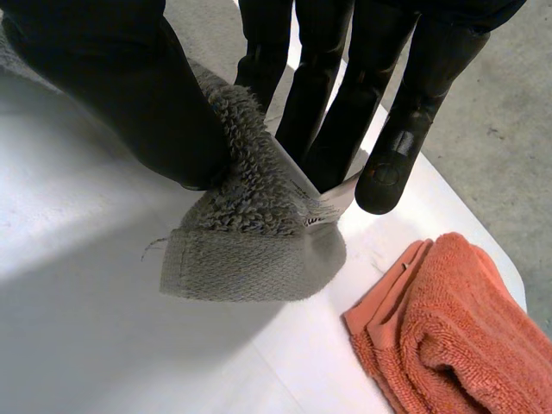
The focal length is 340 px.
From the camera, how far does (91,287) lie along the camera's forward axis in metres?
0.157

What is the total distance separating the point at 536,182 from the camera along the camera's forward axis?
1.798 ft

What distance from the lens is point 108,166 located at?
0.647 ft

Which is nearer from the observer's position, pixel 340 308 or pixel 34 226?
pixel 34 226

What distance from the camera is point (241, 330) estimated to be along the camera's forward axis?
0.632ft

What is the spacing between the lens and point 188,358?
166mm

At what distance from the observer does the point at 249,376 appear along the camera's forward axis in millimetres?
180

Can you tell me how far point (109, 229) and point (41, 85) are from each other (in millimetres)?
101

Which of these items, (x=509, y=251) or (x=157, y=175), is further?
(x=509, y=251)

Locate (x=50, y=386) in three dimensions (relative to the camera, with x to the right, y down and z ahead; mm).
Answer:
(-86, 70, 129)

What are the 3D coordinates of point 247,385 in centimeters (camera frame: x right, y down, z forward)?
(-1.4, 9.5, 17.7)

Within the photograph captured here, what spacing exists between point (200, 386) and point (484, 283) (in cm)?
28.2

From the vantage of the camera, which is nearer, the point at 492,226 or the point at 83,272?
the point at 83,272

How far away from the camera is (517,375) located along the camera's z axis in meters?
0.222

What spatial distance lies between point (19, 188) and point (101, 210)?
3.7cm

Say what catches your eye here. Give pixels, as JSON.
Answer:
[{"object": "towel", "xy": [250, 251]}]

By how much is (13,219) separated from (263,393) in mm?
149

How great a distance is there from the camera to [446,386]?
20.6cm
